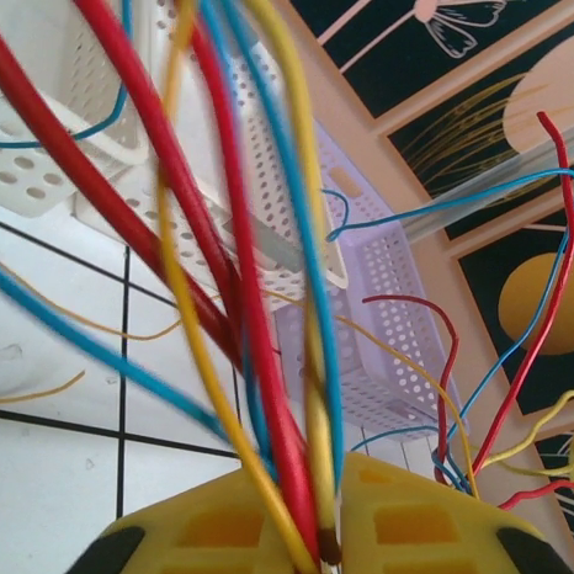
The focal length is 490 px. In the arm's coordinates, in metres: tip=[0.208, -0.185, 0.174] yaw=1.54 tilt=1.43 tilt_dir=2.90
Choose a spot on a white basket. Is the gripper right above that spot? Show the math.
White basket: at (49, 37)
Spot straight below the gripper: left of the image
Gap right in the image ≈ -0.107 m (as if seen from straight overhead; perspective puts the point's pixel right of the landing spot)
Gap up in the image ≈ 0.331 m
Image right, in the arm's axes = (cos(yaw), sin(yaw)) = (cos(1.54), sin(1.54)) = (0.031, 1.000)
Image up, in the arm's axes = (-sin(yaw), cos(yaw)) = (-1.000, 0.031)
Move = gap right × image right + gap up × image up = -0.107 × (0.031, 1.000) + 0.331 × (-1.000, 0.031) = (-0.334, -0.097) m
Target = tip + move = (0.208, -0.185) + (-0.334, -0.097) = (-0.126, -0.282) m
Length of the move = √((-0.334)² + (-0.097)²) = 0.348 m
Lined up (within 0.02 m)? 0.348 ≥ 0.02, so no
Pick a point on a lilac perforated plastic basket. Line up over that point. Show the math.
Lilac perforated plastic basket: at (387, 397)
Spot straight below the gripper: left of the image
Gap right in the image ≈ 0.253 m
Gap up in the image ≈ 0.218 m
Image right, in the arm's axes = (cos(yaw), sin(yaw)) = (cos(1.54), sin(1.54)) = (0.031, 1.000)
Image up, in the arm's axes = (-sin(yaw), cos(yaw)) = (-1.000, 0.031)
Move = gap right × image right + gap up × image up = 0.253 × (0.031, 1.000) + 0.218 × (-1.000, 0.031) = (-0.210, 0.260) m
Target = tip + move = (0.208, -0.185) + (-0.210, 0.260) = (-0.002, 0.075) m
Length of the move = √((-0.210)² + 0.260²) = 0.334 m
Lined up before the move (within 0.02 m)? 0.334 ≥ 0.02, so no
